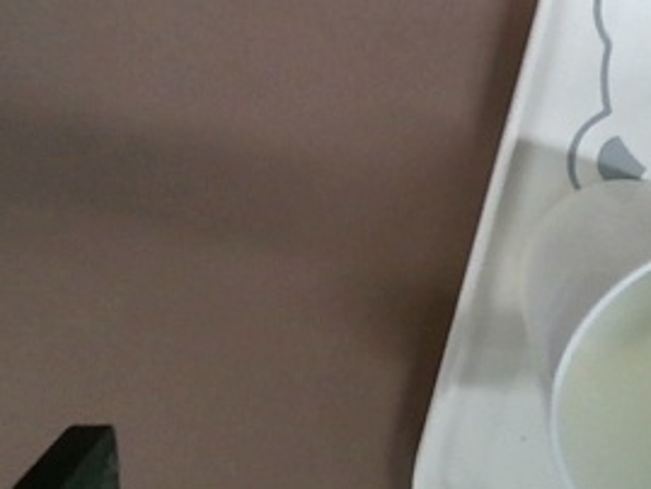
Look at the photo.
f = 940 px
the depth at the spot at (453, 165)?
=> 26.5 cm
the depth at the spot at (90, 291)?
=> 27.6 cm
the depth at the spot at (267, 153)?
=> 26.3 cm
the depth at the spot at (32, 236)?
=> 27.0 cm
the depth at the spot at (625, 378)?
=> 26.9 cm
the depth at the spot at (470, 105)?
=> 25.9 cm
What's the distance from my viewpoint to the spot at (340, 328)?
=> 28.0 cm
